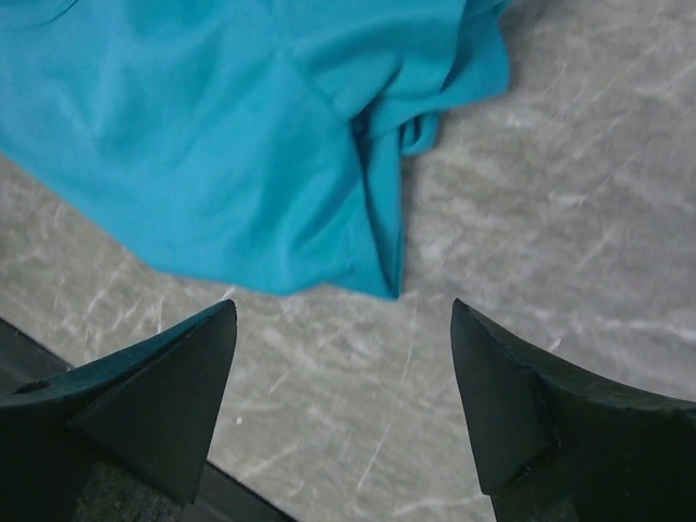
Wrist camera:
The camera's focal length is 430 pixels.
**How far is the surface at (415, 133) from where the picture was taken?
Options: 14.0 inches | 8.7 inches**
8.7 inches

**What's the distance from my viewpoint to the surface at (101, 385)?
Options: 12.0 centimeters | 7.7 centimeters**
7.7 centimeters

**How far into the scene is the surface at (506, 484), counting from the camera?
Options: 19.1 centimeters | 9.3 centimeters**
9.3 centimeters

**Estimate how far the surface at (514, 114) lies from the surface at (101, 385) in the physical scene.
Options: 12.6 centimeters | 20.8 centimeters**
20.8 centimeters

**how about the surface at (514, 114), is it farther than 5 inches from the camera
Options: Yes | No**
Yes

